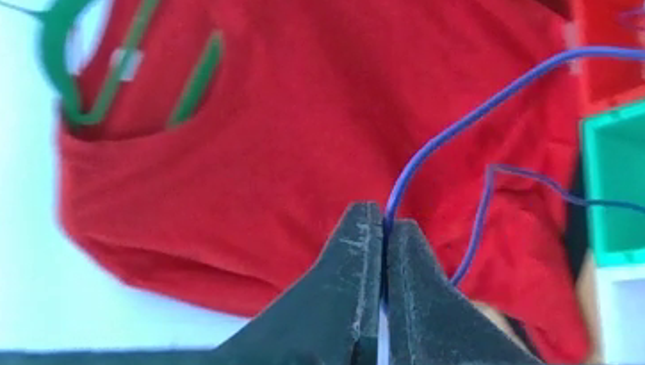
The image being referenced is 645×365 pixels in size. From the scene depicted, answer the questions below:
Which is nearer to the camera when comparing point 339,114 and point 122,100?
point 122,100

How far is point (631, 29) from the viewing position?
0.649 m

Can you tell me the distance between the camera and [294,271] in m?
0.756

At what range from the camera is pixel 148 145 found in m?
0.658

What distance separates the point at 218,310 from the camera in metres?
0.768

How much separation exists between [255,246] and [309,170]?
0.090 m

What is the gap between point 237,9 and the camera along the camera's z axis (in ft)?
2.018

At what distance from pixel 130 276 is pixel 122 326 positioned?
5.2 centimetres

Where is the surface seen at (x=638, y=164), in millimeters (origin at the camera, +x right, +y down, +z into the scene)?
(265, -15, 623)

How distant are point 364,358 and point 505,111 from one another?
67.4 centimetres

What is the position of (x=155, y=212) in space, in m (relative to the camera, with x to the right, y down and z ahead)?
(-0.146, 0.026, 0.705)

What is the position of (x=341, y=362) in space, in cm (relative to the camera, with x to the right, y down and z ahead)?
(0.2, 1.7, 7.7)

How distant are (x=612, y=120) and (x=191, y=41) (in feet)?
1.117

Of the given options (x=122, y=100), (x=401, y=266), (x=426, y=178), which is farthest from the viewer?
(x=426, y=178)

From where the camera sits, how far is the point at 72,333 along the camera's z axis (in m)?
0.725

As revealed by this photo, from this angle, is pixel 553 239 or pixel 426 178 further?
pixel 426 178

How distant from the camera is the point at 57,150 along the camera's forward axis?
0.638 metres

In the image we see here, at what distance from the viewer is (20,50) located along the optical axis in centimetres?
72.9

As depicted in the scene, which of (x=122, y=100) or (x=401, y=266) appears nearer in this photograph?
(x=401, y=266)

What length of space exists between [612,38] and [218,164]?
362 millimetres

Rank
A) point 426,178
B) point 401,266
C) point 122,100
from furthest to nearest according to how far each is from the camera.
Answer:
point 426,178 → point 122,100 → point 401,266

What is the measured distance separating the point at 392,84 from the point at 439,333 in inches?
25.06

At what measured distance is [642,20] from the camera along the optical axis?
0.648 meters
